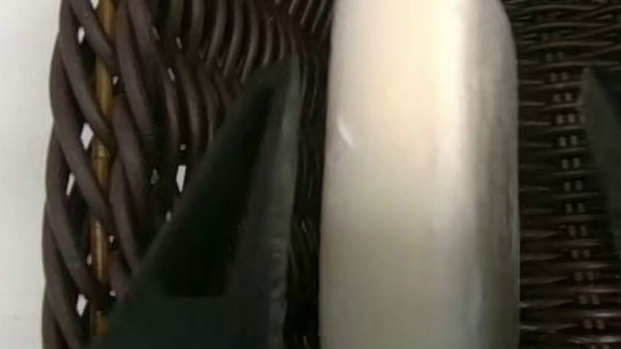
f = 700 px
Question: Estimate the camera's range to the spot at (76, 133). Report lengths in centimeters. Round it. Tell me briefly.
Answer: About 10 cm.

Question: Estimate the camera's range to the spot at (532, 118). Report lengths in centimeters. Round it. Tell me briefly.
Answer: About 18 cm.

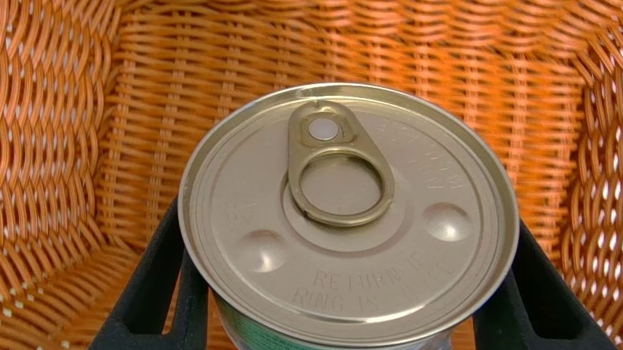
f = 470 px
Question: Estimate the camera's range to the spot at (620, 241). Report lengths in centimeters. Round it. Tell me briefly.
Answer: About 20 cm.

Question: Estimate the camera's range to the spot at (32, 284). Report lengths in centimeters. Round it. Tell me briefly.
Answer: About 18 cm.

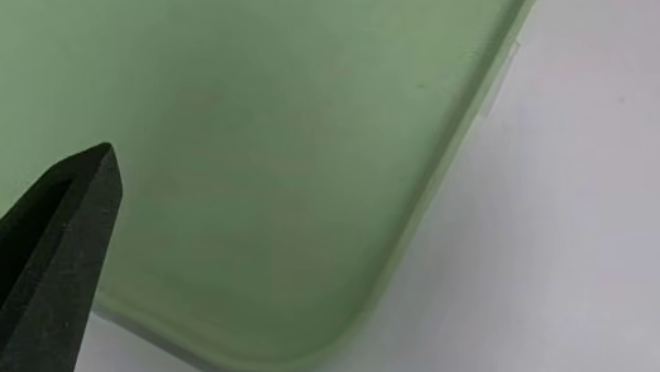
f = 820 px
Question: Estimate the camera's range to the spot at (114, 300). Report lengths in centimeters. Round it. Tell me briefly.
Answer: About 24 cm.

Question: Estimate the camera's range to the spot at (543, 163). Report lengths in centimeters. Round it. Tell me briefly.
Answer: About 26 cm.

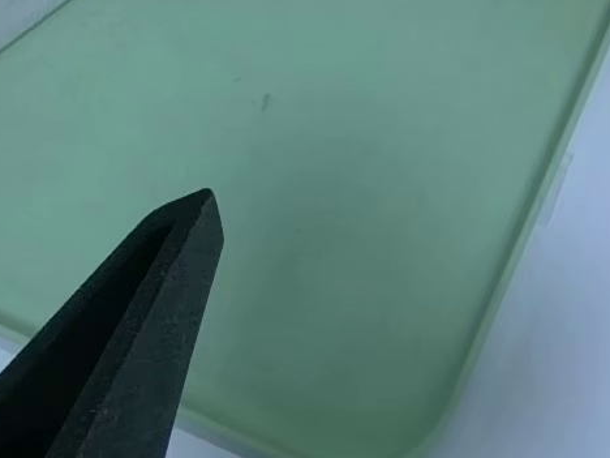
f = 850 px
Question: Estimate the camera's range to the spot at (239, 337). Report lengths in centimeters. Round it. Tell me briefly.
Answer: About 29 cm.

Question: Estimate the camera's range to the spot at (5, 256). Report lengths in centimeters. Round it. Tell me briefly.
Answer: About 31 cm.

